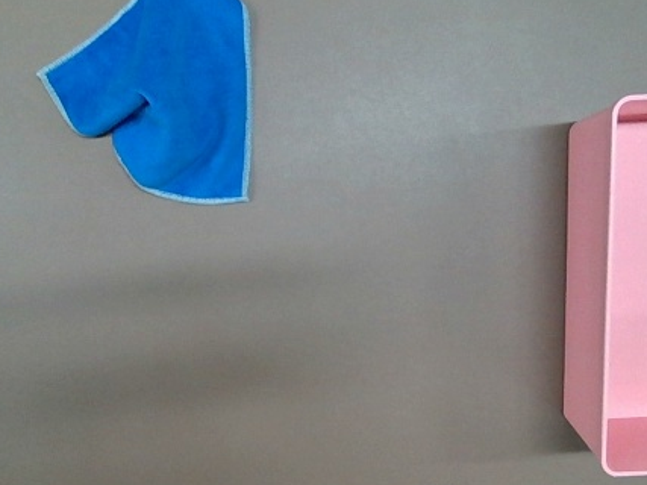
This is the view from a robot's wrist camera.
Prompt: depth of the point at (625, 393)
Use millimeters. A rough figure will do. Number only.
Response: 607

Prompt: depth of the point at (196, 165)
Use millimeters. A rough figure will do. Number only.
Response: 569

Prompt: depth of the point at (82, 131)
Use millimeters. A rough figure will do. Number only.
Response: 562

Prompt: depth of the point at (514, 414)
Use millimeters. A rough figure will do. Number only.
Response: 609

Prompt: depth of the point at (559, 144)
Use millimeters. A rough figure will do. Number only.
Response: 584

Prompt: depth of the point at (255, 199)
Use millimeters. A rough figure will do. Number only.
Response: 583

